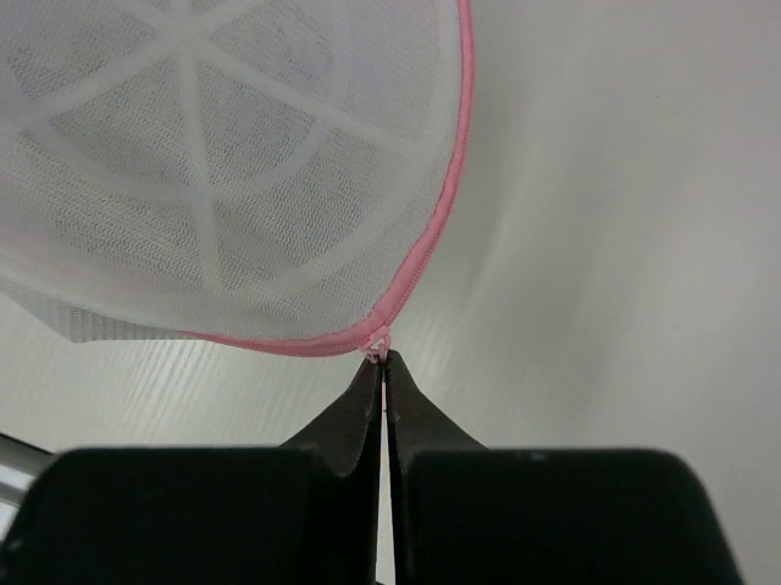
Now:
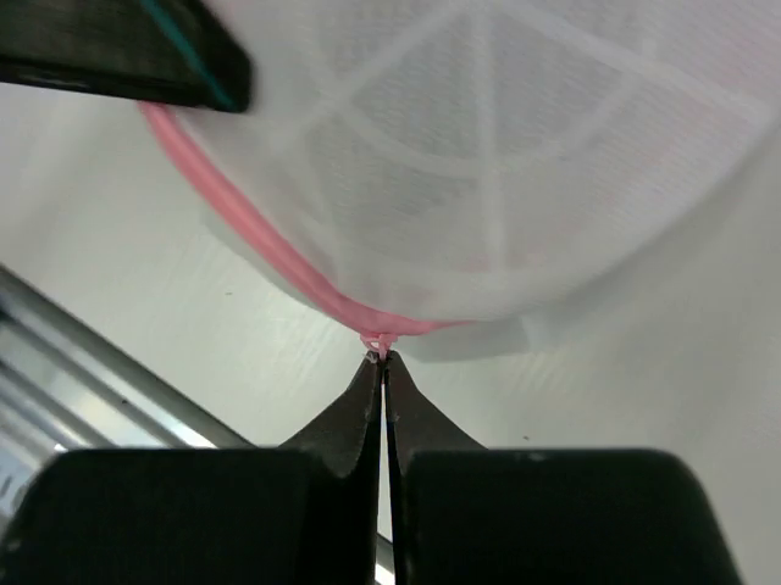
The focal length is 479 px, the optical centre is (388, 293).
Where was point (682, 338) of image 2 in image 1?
[500, 298]
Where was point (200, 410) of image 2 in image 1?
[42, 451]
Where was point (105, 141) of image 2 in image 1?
out of view
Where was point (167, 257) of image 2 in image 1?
out of view
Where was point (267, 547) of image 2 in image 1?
on the gripper
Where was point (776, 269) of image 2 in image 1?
[561, 230]
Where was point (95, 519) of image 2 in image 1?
on the gripper
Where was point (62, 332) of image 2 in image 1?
out of view
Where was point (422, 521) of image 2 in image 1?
on the gripper
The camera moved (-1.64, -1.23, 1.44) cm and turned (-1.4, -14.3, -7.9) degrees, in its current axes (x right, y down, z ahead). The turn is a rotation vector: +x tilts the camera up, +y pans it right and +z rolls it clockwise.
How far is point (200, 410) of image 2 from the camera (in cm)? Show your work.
In image 1: (42, 451)
Lens distortion: small
With the camera's turn undone = (42, 451) rotated by (1.4, 14.3, 7.9) degrees = (186, 384)
Shift in y = 384 − 410 = -26 px
Pixels from centre = 384 − 293 = 91 px
Depth = (focal length × move down − pixels from centre × move ahead) ÷ shift = (479 × (-1.23) − 91 × 1.44) ÷ (-26) = (-589.17 − 131.04) ÷ (-26) = -720.21 ÷ (-26) = 27.7 cm
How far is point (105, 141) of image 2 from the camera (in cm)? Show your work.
In image 1: out of view, so can't triangulate
Depth by eye ≈ 28.7 cm
